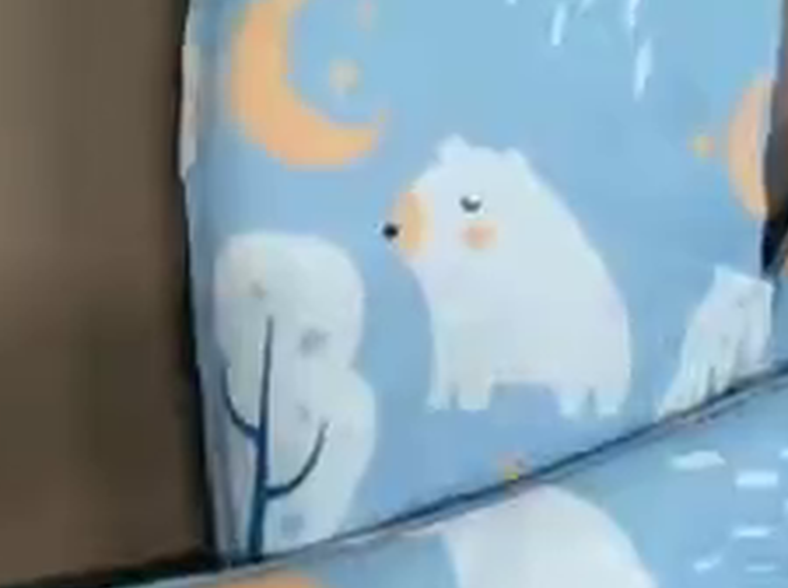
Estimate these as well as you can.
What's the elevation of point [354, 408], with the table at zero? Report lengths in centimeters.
2.0
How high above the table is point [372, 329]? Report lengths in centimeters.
2.0
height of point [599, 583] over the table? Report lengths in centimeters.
3.3
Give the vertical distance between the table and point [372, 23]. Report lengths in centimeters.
2.2
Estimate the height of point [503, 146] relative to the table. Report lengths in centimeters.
2.0
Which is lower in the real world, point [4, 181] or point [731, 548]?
point [4, 181]
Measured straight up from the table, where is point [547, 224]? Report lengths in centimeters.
1.9
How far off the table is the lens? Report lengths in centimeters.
18.2
